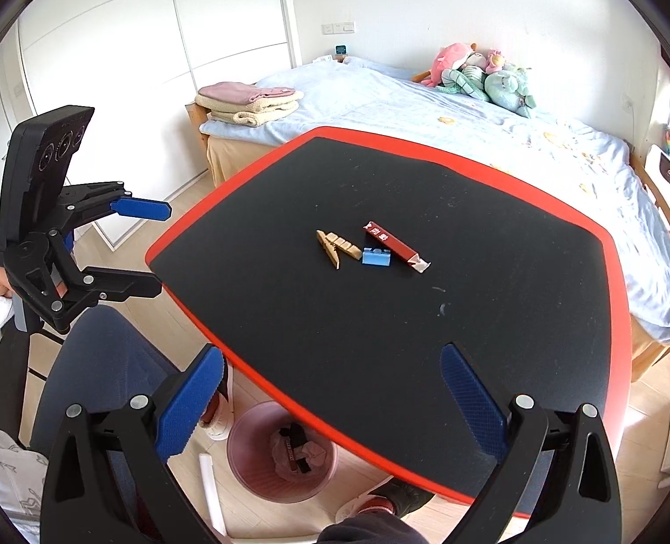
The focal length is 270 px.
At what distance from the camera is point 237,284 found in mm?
310

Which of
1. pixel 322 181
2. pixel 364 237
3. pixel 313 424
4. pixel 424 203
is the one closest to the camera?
pixel 313 424

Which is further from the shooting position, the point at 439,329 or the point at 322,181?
the point at 322,181

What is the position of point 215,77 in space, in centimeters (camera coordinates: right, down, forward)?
(-70.3, -115.8, 118.0)

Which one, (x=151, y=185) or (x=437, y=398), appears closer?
(x=437, y=398)

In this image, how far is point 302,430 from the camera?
0.564 metres

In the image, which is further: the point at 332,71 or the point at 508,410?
the point at 332,71

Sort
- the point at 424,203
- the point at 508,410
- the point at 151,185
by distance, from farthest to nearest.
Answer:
the point at 151,185, the point at 424,203, the point at 508,410

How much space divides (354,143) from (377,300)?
38.1cm

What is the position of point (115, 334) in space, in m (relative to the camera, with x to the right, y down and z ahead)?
(-0.312, 0.090, 0.283)

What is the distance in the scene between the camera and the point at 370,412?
0.687 ft

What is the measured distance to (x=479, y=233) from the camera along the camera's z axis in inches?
13.07

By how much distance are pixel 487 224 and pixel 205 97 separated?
1043mm

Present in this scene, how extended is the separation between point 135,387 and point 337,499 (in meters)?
0.518

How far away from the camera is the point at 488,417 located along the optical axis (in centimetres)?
6.6

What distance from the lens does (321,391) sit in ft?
0.737

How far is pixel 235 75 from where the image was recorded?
127.1cm

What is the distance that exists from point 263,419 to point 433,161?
2.044ft

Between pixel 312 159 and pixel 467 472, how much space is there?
0.530 meters

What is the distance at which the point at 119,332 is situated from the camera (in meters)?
0.292

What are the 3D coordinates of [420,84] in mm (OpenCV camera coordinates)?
(451, -970, 1102)

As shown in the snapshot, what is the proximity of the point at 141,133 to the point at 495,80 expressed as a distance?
1761 mm

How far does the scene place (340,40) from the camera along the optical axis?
4.284 ft
